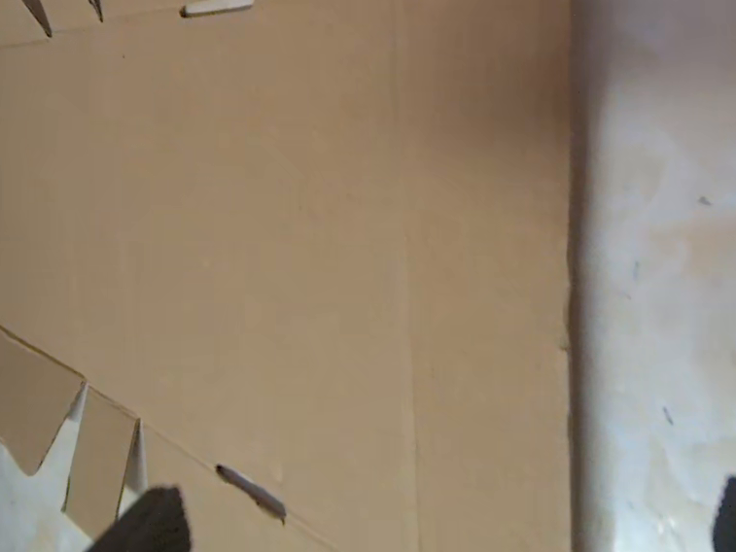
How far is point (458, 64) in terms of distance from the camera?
0.136m

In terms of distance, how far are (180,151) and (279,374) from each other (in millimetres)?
78

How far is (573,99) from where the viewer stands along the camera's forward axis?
0.391ft

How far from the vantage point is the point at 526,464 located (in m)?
0.150

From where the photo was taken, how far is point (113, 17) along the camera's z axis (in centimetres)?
23.9

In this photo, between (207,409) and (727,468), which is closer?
(727,468)

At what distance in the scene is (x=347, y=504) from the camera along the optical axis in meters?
0.200

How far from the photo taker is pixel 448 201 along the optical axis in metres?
0.148

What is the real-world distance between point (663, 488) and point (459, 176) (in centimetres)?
7.1

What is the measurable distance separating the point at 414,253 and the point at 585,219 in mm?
47

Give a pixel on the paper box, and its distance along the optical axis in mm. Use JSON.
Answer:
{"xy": [255, 193], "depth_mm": 200}

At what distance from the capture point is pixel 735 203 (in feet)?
0.339

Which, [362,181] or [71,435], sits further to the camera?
[71,435]

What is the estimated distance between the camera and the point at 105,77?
0.254 metres

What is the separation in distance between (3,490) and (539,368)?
1.371ft

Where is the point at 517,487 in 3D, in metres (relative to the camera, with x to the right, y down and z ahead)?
(0.035, 0.043, 0.153)

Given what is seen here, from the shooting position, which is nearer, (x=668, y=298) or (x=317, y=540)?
(x=668, y=298)

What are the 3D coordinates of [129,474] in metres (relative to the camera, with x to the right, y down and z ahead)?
(-0.098, 0.075, 0.310)
